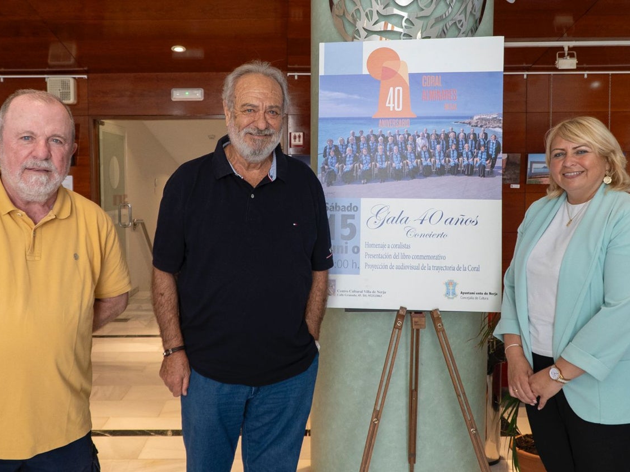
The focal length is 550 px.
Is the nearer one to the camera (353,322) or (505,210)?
(353,322)

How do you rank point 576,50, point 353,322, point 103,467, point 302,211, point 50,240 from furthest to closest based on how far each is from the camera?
point 576,50
point 103,467
point 353,322
point 302,211
point 50,240

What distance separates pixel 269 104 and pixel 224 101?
0.21 meters

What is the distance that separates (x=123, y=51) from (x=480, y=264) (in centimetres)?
473

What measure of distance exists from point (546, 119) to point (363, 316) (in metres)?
4.75

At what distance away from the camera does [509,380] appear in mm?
1924

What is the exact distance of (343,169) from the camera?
7.09 feet

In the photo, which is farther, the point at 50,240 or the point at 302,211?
the point at 302,211

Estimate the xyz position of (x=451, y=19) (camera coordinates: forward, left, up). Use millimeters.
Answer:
(2248, -566, 896)

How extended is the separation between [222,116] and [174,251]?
15.1 feet

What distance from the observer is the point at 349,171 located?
7.08 feet

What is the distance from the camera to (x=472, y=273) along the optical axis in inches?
83.0

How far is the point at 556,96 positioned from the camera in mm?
6128

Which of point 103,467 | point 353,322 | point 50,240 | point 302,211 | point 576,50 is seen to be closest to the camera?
point 50,240

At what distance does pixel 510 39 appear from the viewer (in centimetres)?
498

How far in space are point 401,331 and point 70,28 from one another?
4358 millimetres

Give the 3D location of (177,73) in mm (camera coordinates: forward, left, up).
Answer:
(6146, 1543, 1821)

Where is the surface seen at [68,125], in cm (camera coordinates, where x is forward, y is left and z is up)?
(158, 71, 32)

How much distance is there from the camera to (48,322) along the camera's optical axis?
148 cm

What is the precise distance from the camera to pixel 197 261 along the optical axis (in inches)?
70.2

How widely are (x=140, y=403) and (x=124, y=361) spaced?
3.57 ft

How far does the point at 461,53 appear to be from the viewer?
204 centimetres

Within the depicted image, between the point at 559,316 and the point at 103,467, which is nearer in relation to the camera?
the point at 559,316
